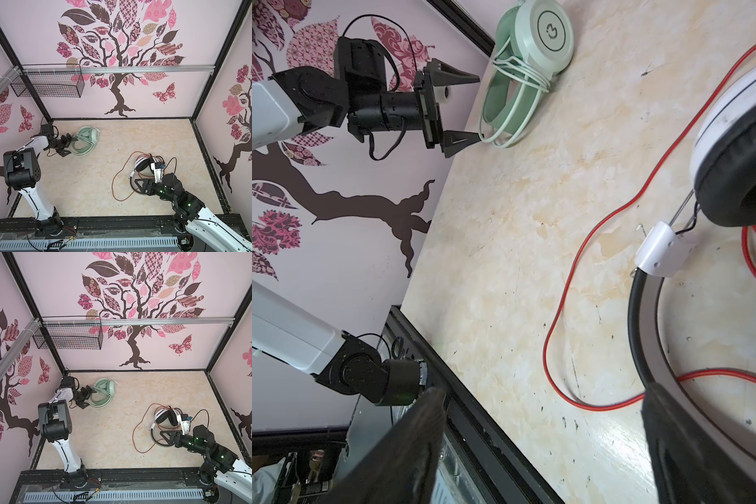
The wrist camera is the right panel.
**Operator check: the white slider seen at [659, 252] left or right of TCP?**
Right.

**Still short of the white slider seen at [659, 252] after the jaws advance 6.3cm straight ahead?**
Yes.

